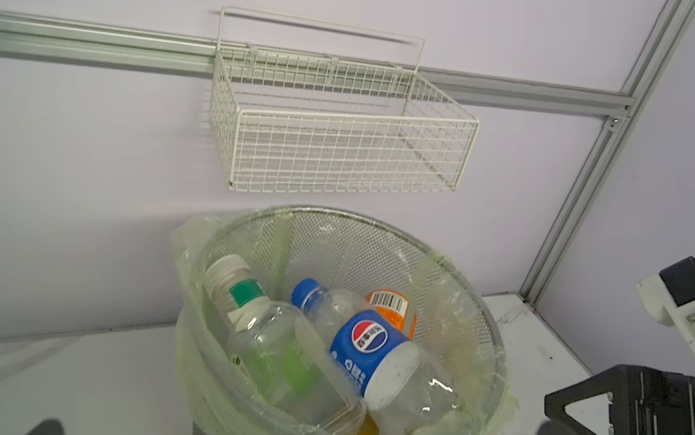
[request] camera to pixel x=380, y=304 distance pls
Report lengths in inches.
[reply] 18.4 inches
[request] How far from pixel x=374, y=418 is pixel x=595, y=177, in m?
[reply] 0.708 metres
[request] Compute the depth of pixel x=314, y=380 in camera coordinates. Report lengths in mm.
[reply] 340 millimetres
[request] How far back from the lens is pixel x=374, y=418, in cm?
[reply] 34.7 centimetres
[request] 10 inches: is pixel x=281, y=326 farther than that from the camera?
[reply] yes
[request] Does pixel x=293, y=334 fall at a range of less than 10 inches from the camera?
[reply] no
